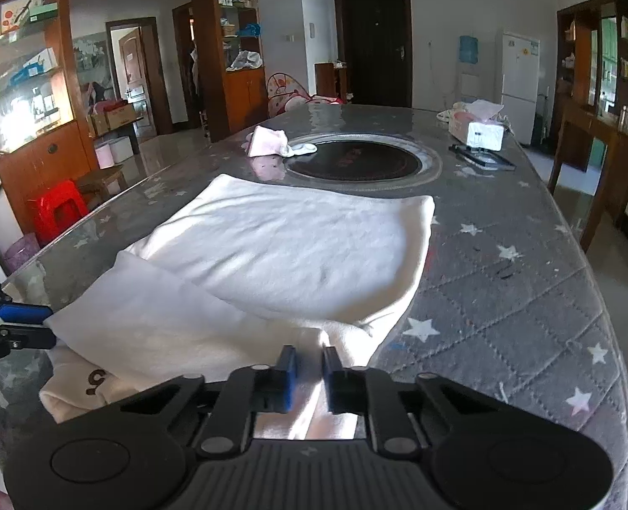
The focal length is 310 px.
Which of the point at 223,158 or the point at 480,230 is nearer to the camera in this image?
the point at 480,230

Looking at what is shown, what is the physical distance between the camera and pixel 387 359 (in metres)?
0.184

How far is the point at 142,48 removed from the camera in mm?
3493

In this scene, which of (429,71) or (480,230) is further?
(429,71)

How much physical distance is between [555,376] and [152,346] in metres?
0.278

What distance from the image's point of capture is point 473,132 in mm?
537

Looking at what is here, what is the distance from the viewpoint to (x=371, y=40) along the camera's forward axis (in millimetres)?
3616

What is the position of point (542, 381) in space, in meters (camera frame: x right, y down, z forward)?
(0.153, 0.080, 0.153)

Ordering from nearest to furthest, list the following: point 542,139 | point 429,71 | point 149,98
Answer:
point 542,139, point 429,71, point 149,98

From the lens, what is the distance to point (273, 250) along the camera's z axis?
0.913 ft

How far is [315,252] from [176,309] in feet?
0.418

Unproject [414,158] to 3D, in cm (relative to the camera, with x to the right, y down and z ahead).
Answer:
(17.2, -16.7, 49.9)

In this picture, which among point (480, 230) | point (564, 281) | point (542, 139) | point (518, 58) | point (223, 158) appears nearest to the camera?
point (564, 281)

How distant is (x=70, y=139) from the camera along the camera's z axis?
60.73 inches

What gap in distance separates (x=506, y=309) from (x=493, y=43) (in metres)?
4.378

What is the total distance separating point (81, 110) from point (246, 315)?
7.629ft

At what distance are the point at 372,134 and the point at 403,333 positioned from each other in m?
0.541

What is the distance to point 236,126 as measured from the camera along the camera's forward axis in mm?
3317

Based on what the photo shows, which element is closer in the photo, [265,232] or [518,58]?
[265,232]

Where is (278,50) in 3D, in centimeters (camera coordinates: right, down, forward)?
(-42.5, -254.5, 324.3)

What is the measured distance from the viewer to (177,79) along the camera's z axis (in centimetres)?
383.2

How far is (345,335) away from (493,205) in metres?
0.313

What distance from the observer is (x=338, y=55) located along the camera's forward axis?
3.842 metres
